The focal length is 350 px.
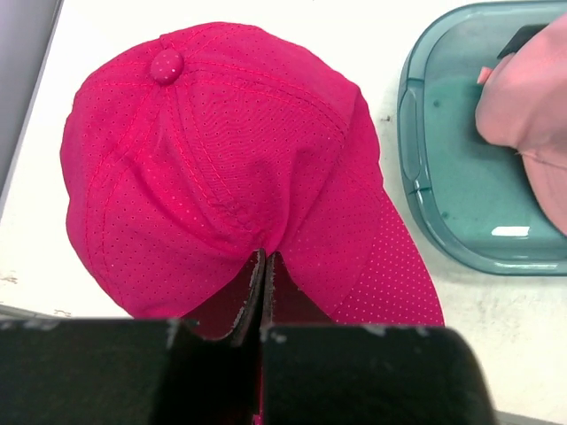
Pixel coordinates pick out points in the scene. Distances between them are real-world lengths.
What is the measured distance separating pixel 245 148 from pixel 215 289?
6.3cm

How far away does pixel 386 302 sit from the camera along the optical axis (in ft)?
0.621

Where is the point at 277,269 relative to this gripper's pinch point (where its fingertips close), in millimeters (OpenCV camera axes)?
(4, 1, -33)

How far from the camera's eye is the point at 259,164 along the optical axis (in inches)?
5.90

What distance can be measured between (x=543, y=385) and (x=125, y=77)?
1.538 ft

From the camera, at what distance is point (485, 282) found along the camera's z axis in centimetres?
37.3

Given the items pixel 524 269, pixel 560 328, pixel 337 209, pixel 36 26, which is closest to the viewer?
pixel 337 209

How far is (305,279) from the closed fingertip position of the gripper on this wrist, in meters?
0.028

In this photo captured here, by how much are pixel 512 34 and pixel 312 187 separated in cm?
32.3

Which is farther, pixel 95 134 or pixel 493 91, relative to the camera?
pixel 493 91

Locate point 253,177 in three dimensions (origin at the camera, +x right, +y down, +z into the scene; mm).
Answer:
(-12, -17, 149)

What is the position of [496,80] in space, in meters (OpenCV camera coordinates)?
(0.208, -0.132, 0.332)

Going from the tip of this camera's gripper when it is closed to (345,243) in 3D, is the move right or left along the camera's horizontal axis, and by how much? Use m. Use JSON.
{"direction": "right", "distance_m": 0.037}

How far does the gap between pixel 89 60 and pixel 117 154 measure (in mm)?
330

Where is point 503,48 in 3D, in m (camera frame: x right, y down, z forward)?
(0.231, -0.175, 0.358)

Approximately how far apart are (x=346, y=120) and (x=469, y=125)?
296 mm

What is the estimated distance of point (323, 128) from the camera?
160 mm

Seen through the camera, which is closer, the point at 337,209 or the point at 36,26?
the point at 337,209

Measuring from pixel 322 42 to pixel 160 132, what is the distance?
319 millimetres

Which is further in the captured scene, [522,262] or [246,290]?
[522,262]

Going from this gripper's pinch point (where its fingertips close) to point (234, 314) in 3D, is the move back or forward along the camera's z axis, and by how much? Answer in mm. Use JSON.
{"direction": "back", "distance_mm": 70}

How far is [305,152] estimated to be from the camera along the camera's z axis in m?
0.159

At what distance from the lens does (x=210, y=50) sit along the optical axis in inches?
6.38

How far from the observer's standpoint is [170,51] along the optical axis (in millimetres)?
159

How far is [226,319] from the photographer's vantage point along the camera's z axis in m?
0.077

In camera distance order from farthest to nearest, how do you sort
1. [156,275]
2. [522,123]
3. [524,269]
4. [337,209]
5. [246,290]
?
[522,123]
[524,269]
[337,209]
[156,275]
[246,290]

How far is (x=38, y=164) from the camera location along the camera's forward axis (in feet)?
1.264
